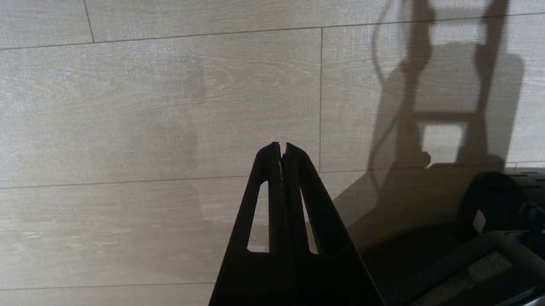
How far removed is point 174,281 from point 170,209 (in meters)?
0.14

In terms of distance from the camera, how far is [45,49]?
413 millimetres

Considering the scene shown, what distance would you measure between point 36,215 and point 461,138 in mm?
650

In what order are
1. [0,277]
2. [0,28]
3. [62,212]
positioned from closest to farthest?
[0,28]
[62,212]
[0,277]

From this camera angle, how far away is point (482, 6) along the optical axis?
1.377ft

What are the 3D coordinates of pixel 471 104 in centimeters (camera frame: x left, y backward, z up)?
(-26.7, -46.3, 6.4)

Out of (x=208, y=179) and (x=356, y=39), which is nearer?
(x=356, y=39)

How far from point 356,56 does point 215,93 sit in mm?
187

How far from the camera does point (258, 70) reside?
1.428ft

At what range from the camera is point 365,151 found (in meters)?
0.48

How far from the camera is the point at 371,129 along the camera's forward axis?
0.47 metres

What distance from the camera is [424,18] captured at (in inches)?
16.61

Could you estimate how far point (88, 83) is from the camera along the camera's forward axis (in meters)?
0.43

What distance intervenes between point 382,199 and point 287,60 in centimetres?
25.3

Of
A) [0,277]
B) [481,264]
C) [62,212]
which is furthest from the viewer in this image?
[0,277]

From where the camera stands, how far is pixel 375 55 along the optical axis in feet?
1.43

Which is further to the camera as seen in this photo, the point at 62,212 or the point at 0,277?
the point at 0,277

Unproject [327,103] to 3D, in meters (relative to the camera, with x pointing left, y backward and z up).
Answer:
(-0.073, -0.455, 0.066)

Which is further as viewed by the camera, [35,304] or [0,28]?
[35,304]

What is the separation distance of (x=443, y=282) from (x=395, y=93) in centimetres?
24.2

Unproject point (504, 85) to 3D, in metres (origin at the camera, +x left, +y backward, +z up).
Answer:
(-0.304, -0.456, 0.088)

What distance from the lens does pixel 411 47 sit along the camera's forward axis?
434mm

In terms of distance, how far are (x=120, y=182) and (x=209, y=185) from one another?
13.3 centimetres
